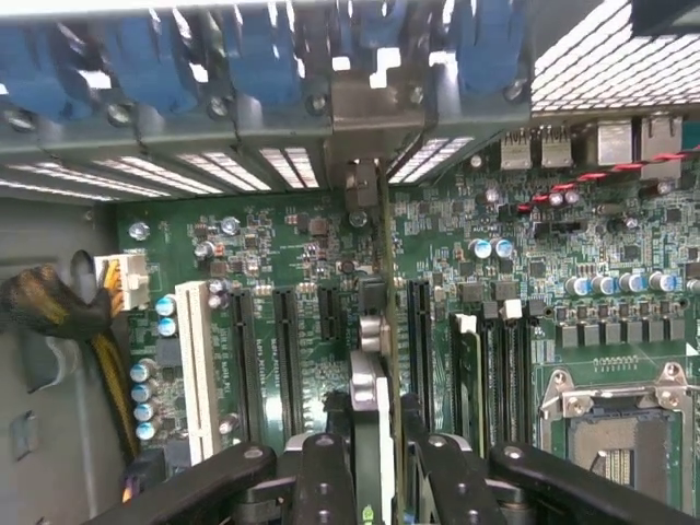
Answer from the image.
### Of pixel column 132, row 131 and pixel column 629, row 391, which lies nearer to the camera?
pixel column 132, row 131

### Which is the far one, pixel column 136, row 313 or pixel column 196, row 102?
pixel column 136, row 313

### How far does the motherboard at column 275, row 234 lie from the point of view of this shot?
20 centimeters

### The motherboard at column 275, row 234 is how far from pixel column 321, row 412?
9 centimeters

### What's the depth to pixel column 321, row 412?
20 centimeters

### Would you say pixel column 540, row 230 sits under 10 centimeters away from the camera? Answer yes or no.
no

